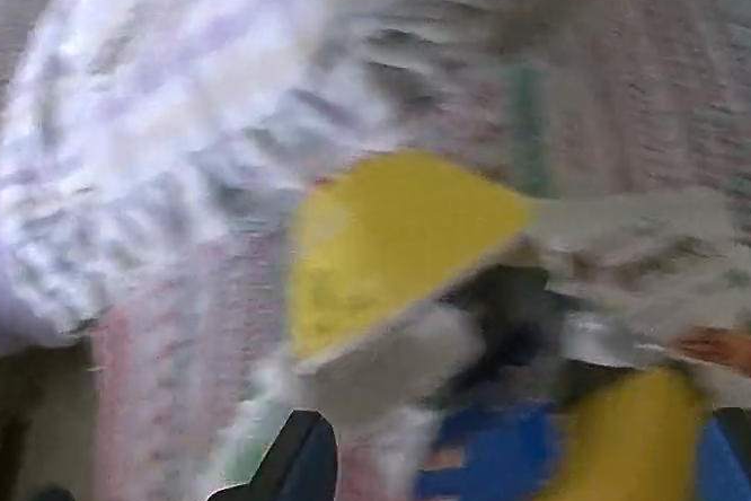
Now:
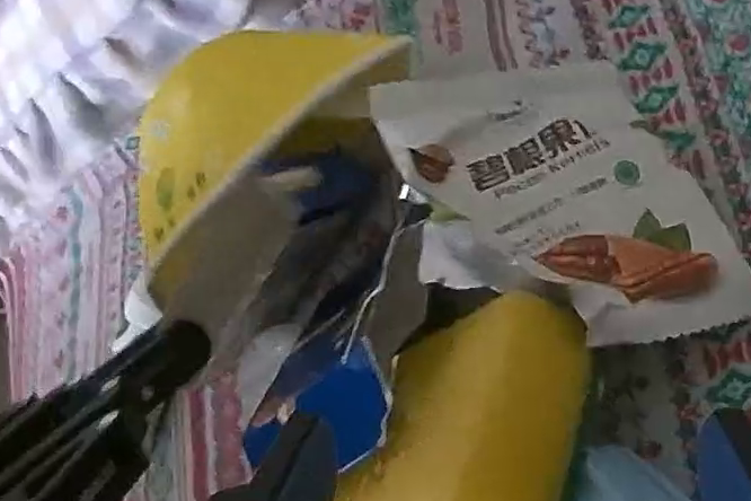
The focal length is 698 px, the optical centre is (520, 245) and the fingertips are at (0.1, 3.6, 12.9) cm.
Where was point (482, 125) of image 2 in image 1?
[620, 238]
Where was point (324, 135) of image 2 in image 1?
[494, 269]
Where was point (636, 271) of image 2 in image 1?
[743, 355]
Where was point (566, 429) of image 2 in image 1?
[685, 475]
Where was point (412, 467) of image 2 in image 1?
out of view
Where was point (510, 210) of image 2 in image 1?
[645, 304]
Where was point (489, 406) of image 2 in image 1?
[619, 457]
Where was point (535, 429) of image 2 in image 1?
[658, 474]
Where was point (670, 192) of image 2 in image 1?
out of view
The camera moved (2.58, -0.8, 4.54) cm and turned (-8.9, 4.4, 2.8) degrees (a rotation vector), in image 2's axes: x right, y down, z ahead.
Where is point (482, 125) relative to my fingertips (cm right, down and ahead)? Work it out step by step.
In image 1: (620, 238)
Lens distortion: small
With the camera's turn undone = (620, 238) rotated by (8.9, -4.4, -2.8) degrees = (564, 125)
Shift in x = 564 - 482 = 82 px
Pixels from centre = 564 - 520 = 44 px
Depth = (focal length · move right - pixels from centre · move ahead) / shift = (698 · 2.58 - 44 · 4.54) / 82 = (1800.84 - 199.76) / 82 = 1601.08 / 82 = 19.5 cm
Right of the camera = (x - centre x) · depth / focal length = (482 - 520) · 19.5 / 698 = -1.1 cm
Down from the camera = (y - centre y) · depth / focal length = (125 - 245) · 19.5 / 698 = -3.4 cm
From the fingertips = (right, down, depth) - fingertips = (-1.1, -3.4, 19.5) - (0.1, 3.6, 12.9) = (-1.2, -7.0, 6.6) cm
Between the fingers? no
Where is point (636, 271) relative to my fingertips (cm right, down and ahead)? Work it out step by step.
In image 1: (743, 355)
Lens distortion: too large to triangulate
Depth ≈ 16.5 cm
Right of the camera = (x - centre x) · depth / focal length = (636 - 520) · 16.5 / 698 = 2.7 cm
Down from the camera = (y - centre y) · depth / focal length = (271 - 245) · 16.5 / 698 = 0.6 cm
From the fingertips = (right, down, depth) - fingertips = (2.7, 0.6, 16.5) - (0.1, 3.6, 12.9) = (2.6, -3.0, 3.6) cm
Between the fingers? no
